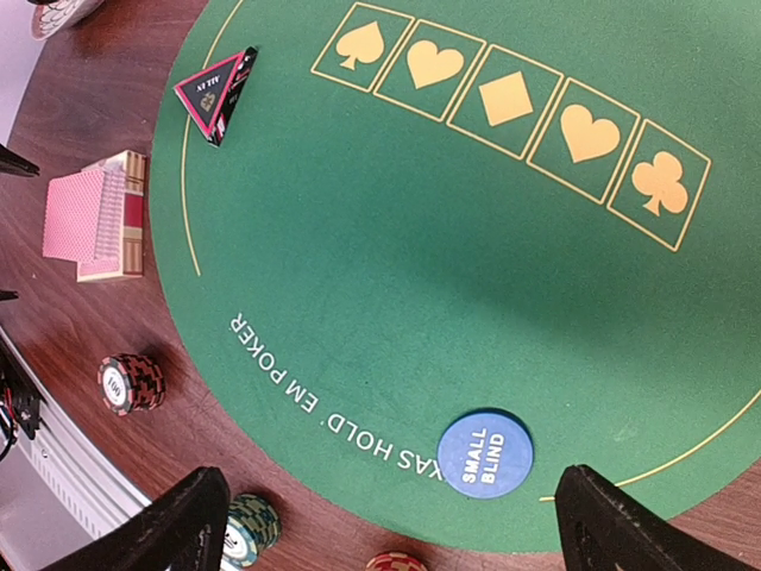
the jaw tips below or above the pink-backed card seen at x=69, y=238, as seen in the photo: below
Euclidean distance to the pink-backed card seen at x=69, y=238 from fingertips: 0.288 m
